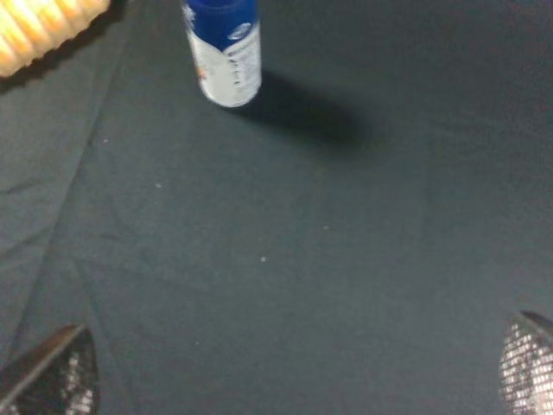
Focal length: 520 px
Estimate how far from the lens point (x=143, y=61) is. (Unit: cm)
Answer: 47.5 cm
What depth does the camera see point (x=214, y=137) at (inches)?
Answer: 18.2 in
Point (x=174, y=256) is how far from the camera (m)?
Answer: 0.436 m
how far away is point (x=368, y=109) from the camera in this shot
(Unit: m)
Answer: 0.476 m
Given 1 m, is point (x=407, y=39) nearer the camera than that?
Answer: Yes
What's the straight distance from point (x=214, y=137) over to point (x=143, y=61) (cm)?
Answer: 9.6 cm
